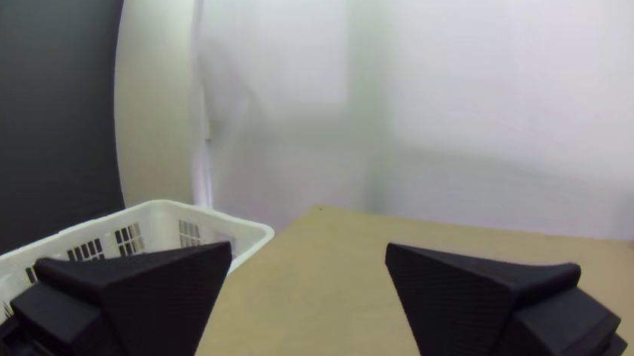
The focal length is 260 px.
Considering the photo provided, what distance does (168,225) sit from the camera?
61.9cm

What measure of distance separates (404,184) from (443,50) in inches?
13.45

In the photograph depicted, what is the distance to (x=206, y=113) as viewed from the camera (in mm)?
739

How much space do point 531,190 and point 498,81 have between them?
0.277m

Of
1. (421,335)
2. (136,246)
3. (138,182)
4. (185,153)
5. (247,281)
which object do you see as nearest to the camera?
(421,335)

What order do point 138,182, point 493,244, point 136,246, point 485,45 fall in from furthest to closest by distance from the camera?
point 138,182 > point 136,246 > point 485,45 > point 493,244

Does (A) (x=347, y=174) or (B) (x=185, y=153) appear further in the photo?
(B) (x=185, y=153)

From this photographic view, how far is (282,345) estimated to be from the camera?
0.218 meters

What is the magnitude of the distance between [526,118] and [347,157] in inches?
18.62

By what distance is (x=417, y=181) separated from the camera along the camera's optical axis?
1.977 ft

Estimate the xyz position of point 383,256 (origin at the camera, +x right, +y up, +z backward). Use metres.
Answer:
(0.105, -0.123, -0.393)

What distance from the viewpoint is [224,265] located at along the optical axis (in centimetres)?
9.6

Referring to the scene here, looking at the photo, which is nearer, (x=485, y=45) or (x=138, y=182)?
(x=485, y=45)

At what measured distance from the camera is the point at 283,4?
58.9 cm

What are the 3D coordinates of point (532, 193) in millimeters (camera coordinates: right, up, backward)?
(539, -34, -489)

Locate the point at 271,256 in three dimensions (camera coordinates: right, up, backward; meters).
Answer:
(-0.071, -0.122, -0.392)

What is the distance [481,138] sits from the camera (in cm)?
52.4

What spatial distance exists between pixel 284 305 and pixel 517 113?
0.631 metres

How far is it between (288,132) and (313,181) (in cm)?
14.4

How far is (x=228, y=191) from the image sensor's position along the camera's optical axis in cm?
77.6

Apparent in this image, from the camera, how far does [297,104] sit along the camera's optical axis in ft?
2.126

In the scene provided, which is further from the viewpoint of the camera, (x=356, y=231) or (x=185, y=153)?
(x=185, y=153)

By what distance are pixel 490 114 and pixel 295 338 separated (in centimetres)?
59.7
